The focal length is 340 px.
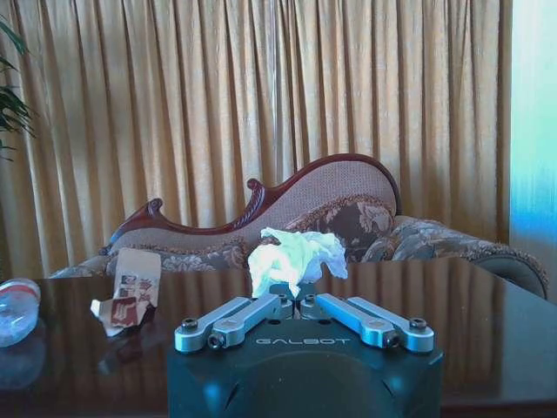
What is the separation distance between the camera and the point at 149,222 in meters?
1.90

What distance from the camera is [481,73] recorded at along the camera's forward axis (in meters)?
2.35

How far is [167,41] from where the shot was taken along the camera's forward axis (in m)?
2.31

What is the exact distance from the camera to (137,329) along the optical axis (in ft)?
1.57

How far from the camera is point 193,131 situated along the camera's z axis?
2.38 meters

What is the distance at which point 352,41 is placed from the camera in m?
2.35

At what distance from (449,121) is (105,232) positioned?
8.542ft

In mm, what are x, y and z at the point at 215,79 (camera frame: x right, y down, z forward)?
(-409, -909, 2346)

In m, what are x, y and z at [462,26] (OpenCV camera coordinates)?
(1.295, -1.273, 2.326)

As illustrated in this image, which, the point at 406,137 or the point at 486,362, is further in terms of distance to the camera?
the point at 406,137

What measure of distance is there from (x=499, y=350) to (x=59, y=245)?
277.8 cm

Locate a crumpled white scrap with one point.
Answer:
(295, 258)

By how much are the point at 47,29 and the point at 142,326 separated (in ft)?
8.74

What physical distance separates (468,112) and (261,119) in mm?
1464

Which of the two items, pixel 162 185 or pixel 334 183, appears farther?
pixel 162 185

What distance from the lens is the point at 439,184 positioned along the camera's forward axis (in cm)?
242.8

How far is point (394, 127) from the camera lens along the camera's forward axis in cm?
238.2

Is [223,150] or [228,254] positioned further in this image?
[223,150]
